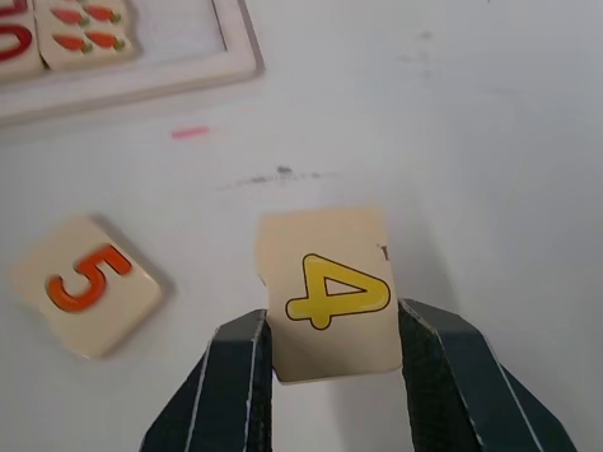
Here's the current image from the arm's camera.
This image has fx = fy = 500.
### Jaw opening for the tile at (325, 268), in centimetres?
2.6 cm.

### Compute the depth of the tile at (325, 268) in camera coordinates. (Unit: centimetres)
10.2 cm.

